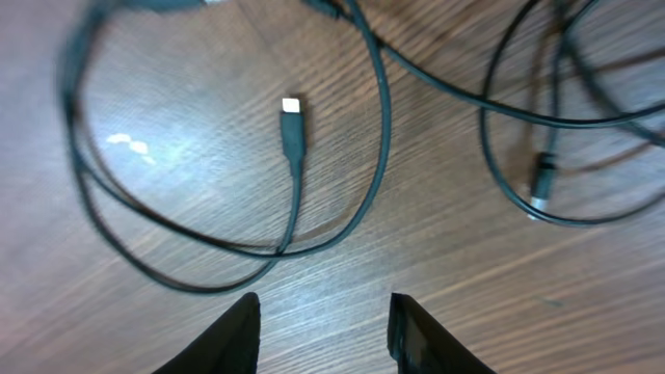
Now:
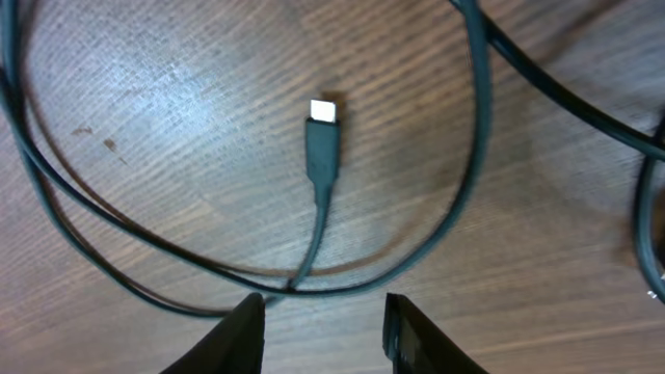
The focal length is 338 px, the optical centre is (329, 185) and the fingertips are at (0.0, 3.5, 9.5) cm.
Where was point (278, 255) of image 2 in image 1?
[268, 226]
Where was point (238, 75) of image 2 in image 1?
[233, 86]
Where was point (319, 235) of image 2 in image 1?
[296, 203]
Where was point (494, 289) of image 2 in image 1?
[432, 235]
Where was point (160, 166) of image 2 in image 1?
[176, 161]
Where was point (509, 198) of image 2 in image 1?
[427, 159]
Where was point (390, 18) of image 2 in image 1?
[328, 42]
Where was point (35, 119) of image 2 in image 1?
[84, 133]
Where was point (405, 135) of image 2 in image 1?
[349, 119]
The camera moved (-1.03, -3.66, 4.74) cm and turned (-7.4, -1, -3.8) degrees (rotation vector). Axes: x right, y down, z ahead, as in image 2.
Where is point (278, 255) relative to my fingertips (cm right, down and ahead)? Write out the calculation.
Same point in image 1: (268, 226)
Lens distortion: small
With the camera's turn undone = (268, 226) rotated by (7.4, 1, 3.8) degrees = (273, 178)
Disparity in y = 178 - 255 = -77 px
Pixels from centre = 178 - 185 = -7 px
Depth = (focal length · move down - pixels from centre · move ahead) / disparity = (338 · (-3.66) - (-7) · 4.74) / (-77) = (-1237.08 - (-33.18)) / (-77) = -1203.9 / (-77) = 15.6 cm
Right of the camera = (x - centre x) · depth / focal length = (278 - 329) · 15.6 / 338 = -2.4 cm
Down from the camera = (y - centre y) · depth / focal length = (255 - 185) · 15.6 / 338 = 3.2 cm
From the fingertips = (right, down, depth) - fingertips = (-2.4, 3.2, 15.6) - (0.0, 3.5, 9.5) = (-2.4, -0.3, 6.1) cm
Between the fingers? no
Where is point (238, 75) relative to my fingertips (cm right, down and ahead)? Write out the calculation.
Same point in image 1: (233, 86)
Lens distortion: small
With the camera's turn undone = (233, 86) rotated by (7.4, 1, 3.8) degrees = (243, 31)
Disparity in y = 31 - 75 = -44 px
Pixels from centre = 31 - 185 = -154 px
Depth = (focal length · move down - pixels from centre · move ahead) / disparity = (338 · (-3.66) - (-154) · 4.74) / (-44) = (-1237.08 - (-729.96)) / (-44) = -507.12 / (-44) = 11.5 cm
Right of the camera = (x - centre x) · depth / focal length = (238 - 329) · 11.5 / 338 = -3.1 cm
Down from the camera = (y - centre y) · depth / focal length = (75 - 185) · 11.5 / 338 = -3.7 cm
From the fingertips = (right, down, depth) - fingertips = (-3.1, -3.7, 11.5) - (0.0, 3.5, 9.5) = (-3.1, -7.2, 2.0) cm
Between the fingers? no
